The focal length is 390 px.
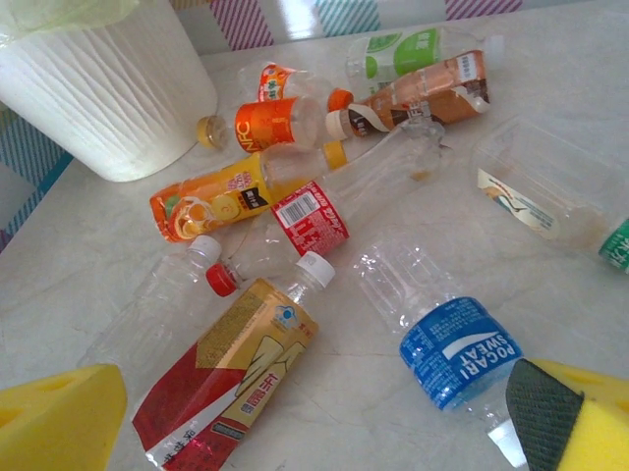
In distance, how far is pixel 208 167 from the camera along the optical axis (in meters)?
0.496

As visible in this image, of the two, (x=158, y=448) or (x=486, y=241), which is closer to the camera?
(x=158, y=448)

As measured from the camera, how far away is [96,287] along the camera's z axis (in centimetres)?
44.6

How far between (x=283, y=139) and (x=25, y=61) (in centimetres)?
26.0

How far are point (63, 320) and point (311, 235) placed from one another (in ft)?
1.041

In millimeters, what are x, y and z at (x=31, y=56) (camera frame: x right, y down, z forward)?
(-268, -174, 369)

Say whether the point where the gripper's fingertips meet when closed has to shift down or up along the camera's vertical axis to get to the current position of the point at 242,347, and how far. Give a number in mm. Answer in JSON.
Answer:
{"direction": "down", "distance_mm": 42}

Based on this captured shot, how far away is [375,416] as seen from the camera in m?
0.275

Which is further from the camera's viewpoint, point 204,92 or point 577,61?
point 204,92

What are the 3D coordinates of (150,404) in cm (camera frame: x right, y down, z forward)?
(-11.1, 11.7, 26.8)

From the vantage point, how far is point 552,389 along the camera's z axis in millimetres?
76

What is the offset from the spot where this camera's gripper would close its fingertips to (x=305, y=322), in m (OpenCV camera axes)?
(-0.005, 0.028, 0.192)

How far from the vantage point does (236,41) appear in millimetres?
635

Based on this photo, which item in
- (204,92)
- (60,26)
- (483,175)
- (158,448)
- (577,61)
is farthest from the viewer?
(204,92)

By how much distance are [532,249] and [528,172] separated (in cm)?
7.6

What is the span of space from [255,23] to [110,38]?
0.272 meters

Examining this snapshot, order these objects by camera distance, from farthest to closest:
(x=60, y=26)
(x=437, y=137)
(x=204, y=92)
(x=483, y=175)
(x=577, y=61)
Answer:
(x=204, y=92) → (x=577, y=61) → (x=60, y=26) → (x=437, y=137) → (x=483, y=175)

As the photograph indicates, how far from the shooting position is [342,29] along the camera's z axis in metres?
0.563

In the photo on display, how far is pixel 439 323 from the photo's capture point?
9.07 inches

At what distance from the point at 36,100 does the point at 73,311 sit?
0.234m

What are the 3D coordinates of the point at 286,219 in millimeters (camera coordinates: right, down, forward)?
(-19, -15, 321)

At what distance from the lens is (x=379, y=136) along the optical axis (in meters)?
0.417

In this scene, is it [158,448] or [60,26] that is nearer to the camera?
[158,448]

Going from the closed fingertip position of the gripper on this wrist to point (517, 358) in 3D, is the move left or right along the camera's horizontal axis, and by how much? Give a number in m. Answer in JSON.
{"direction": "right", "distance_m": 0.117}

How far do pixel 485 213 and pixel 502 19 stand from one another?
11.34 inches

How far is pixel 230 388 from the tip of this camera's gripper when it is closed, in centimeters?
18.9

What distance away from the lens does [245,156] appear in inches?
19.02
